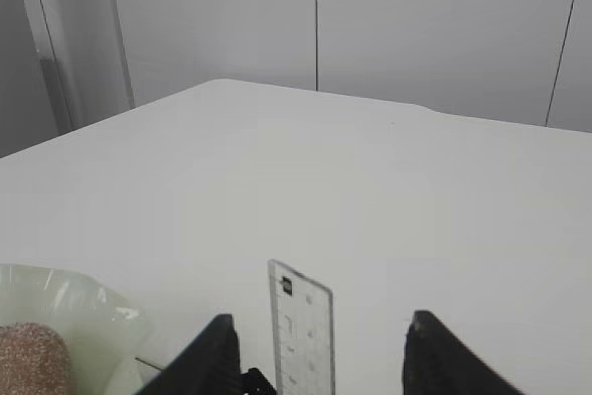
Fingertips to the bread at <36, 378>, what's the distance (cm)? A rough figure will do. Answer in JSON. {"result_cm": 18}
